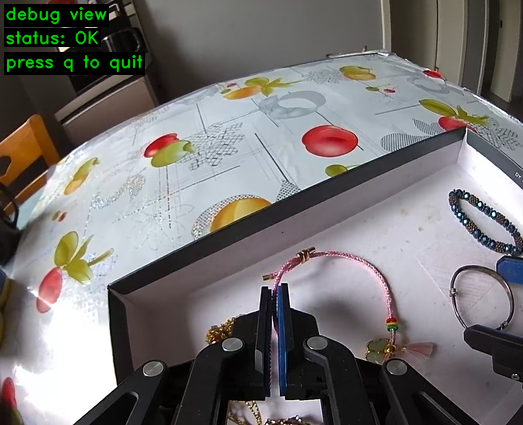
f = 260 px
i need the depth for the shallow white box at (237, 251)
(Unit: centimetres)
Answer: About 14.6 centimetres from the camera.
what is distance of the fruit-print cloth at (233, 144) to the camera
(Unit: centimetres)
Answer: The camera is 27.0 centimetres from the fruit-print cloth at (233, 144).
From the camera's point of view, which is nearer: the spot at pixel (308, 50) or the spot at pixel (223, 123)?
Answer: Looks like the spot at pixel (223, 123).
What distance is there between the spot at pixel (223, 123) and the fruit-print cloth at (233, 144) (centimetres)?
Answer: ~6.4 centimetres
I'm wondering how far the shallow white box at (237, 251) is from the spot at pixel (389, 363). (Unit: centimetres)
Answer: Approximately 10.3 centimetres.
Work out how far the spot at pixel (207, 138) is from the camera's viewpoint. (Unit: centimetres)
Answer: 29.7 centimetres, roughly.
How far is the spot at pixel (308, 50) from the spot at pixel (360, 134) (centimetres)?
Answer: Approximately 121.5 centimetres.
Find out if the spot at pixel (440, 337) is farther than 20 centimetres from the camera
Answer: no
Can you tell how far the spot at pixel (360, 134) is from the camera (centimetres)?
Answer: I'd estimate 23.9 centimetres.
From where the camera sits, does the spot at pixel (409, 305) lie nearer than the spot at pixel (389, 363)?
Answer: no
